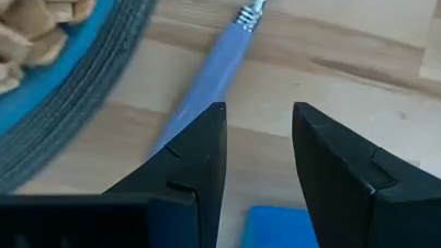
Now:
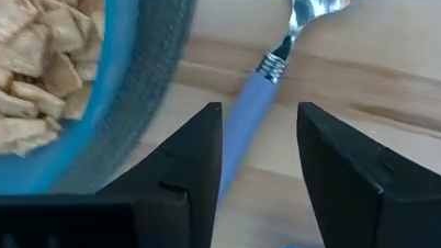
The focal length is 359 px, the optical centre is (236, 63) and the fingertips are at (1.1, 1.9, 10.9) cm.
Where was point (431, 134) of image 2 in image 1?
[381, 86]
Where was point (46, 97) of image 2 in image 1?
[11, 36]
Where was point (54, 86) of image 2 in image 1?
[18, 28]
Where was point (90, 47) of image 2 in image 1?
out of view
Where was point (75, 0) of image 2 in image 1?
out of view
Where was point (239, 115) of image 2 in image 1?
[211, 72]
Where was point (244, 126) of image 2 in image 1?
[216, 84]
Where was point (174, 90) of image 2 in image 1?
[144, 45]
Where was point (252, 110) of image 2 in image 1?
[224, 67]
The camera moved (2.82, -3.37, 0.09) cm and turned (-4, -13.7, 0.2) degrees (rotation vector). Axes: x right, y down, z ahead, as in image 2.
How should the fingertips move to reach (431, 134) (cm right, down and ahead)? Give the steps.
In image 1: (381, 86)
Lens distortion: small
Corrected for the turn = (381, 86) rotated by (4, 13.7, -0.2) degrees = (493, 62)
Disparity in y = 62 - 134 = -72 px
Pixels from centre = 62 - 63 = -1 px
Depth = (focal length * move down - pixels from centre * move ahead) / disparity = (359 * (-3.37) - (-1) * 0.09) / (-72) = (-1209.83 - (-0.09)) / (-72) = -1209.74 / (-72) = 16.8 cm
Right of the camera = (x - centre x) * depth / focal length = (431 - 236) * 16.8 / 359 = 9.1 cm
Down from the camera = (y - centre y) * depth / focal length = (134 - 63) * 16.8 / 359 = 3.3 cm
Offset = (right, down, depth) - fingertips = (9.1, 3.3, 16.8) - (1.1, 1.9, 10.9) = (8.0, 1.4, 5.9) cm
Would closing now pinch that exact spot? no
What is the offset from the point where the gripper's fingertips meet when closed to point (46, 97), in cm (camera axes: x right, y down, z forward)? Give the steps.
In image 1: (11, 36)
Lens distortion: small
Corrected for the turn = (11, 36) rotated by (4, 13.7, -0.2) degrees = (116, 15)
Disparity in y = 15 - 97 = -82 px
Pixels from centre = 15 - 63 = -48 px
Depth = (focal length * move down - pixels from centre * move ahead) / disparity = (359 * (-3.37) - (-48) * 0.09) / (-82) = (-1209.83 - (-4.32)) / (-82) = -1205.51 / (-82) = 14.7 cm
Right of the camera = (x - centre x) * depth / focal length = (46 - 236) * 14.7 / 359 = -7.8 cm
Down from the camera = (y - centre y) * depth / focal length = (97 - 63) * 14.7 / 359 = 1.4 cm
Offset = (right, down, depth) - fingertips = (-7.8, 1.4, 14.7) - (1.1, 1.9, 10.9) = (-8.9, -0.5, 3.8) cm
Would closing now pinch that exact spot? no
